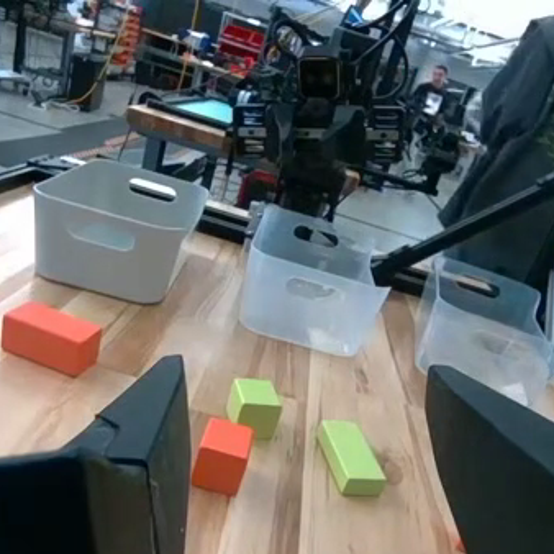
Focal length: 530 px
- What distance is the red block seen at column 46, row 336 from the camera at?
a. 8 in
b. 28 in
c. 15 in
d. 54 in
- c
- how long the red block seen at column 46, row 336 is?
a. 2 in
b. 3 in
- b
